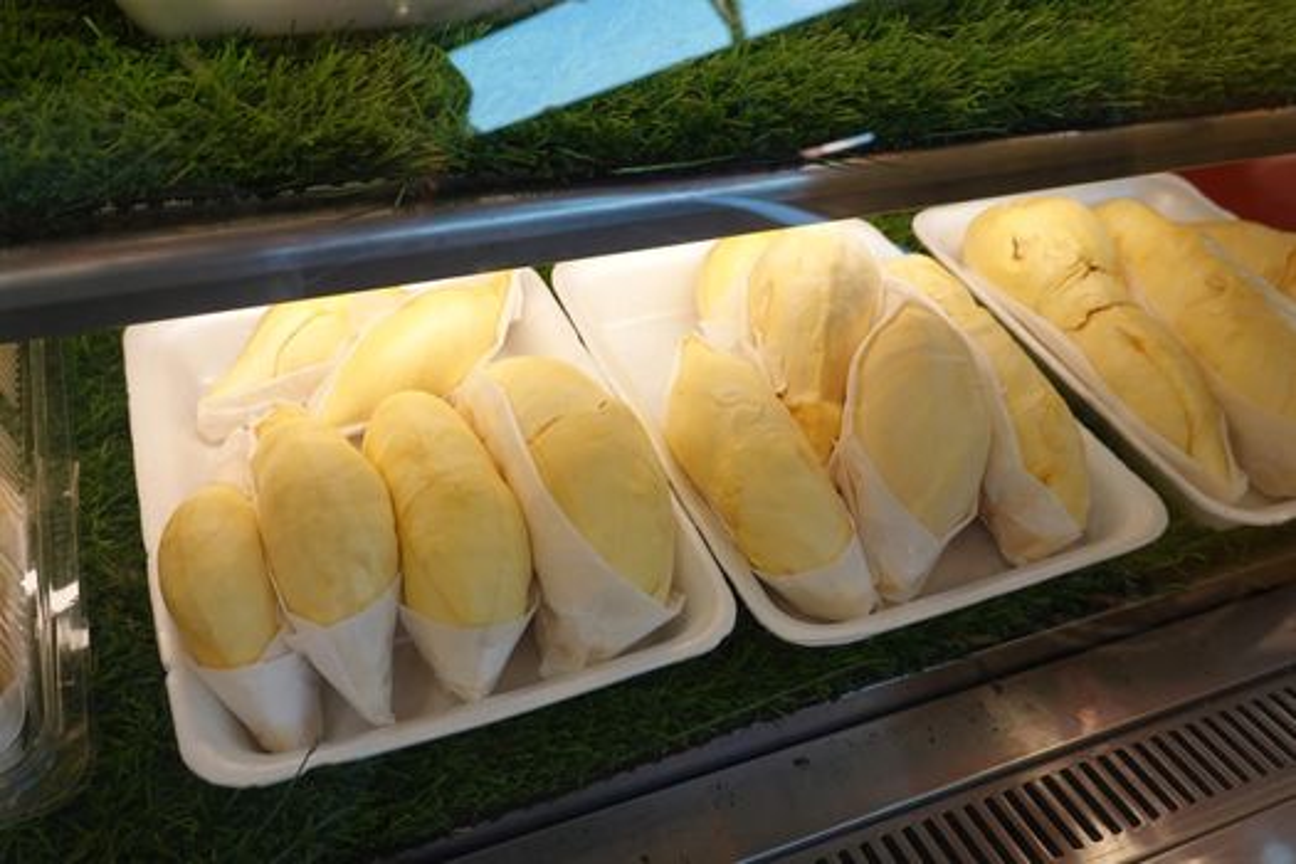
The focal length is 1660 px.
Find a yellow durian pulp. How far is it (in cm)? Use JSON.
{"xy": [1102, 322], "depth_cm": 69.4}
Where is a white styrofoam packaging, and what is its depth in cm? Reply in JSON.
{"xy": [643, 366], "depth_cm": 68.6}
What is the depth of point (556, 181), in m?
0.502
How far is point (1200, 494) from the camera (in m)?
0.663
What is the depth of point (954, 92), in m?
0.541
